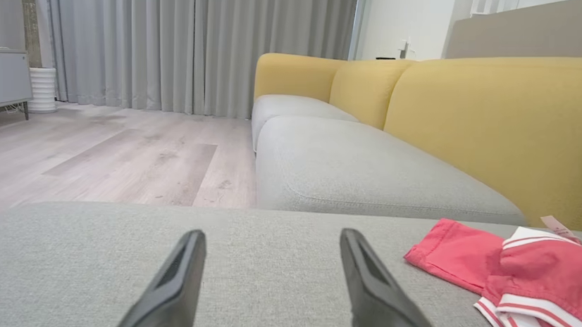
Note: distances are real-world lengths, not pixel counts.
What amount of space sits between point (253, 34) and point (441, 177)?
3.14 m

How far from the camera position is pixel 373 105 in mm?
1915

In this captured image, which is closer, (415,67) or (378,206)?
(378,206)

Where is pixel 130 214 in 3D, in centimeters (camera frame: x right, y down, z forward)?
(-20.2, 6.3, 41.9)

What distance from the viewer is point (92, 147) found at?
2029 millimetres

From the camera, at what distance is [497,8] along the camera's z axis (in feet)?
6.01

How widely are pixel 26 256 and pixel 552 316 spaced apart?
17.71 inches

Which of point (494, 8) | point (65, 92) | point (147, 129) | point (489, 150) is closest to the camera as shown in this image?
point (489, 150)

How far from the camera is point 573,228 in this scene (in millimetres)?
735

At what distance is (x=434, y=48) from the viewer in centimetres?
203.0

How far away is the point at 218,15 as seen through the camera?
3541mm

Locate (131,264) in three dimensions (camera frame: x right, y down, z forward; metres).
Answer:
(-0.151, 0.095, 0.308)

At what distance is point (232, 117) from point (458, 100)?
2784 mm

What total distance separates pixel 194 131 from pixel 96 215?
8.208 feet

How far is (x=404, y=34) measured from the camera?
8.061 feet

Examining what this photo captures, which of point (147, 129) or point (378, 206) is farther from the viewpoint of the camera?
point (147, 129)

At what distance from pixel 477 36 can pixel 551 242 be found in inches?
65.37

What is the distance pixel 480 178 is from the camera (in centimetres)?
100.7

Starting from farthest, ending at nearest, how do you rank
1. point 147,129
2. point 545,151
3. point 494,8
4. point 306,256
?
point 147,129 → point 494,8 → point 545,151 → point 306,256

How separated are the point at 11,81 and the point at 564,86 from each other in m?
2.97

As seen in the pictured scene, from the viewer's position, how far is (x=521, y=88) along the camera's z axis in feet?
3.07

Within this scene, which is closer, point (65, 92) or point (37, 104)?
point (37, 104)

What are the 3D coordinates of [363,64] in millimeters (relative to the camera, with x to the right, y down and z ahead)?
(454, -615, 2296)
